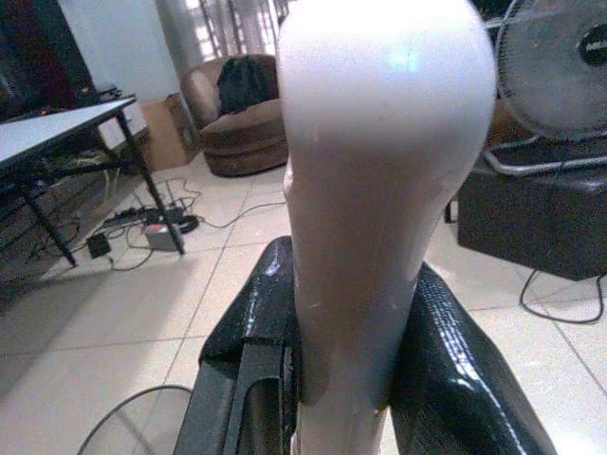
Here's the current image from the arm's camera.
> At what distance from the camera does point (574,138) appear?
about 102 cm
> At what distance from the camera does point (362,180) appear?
about 6 cm
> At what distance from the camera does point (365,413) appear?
about 8 cm
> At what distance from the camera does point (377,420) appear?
about 8 cm
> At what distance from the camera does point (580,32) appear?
about 90 cm
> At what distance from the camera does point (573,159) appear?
about 101 cm
